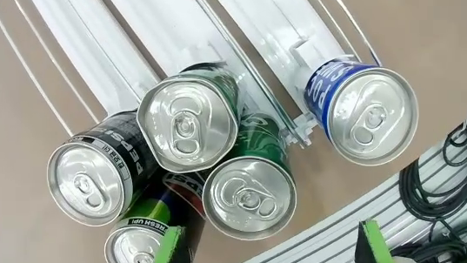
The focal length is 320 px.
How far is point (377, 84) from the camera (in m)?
0.14
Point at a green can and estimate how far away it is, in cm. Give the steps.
Pixel: (188, 116)
Edges: (174, 75), (218, 161)
Size in pixels = √((218 - 174)² + (161 - 75)²) = 97 px
True size ≈ 4.9 cm
Depth = focal length · true size / size in pixels = 320 · 4.9 / 97 = 16.2 cm
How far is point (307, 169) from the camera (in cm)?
30.8
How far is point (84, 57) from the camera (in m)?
0.29
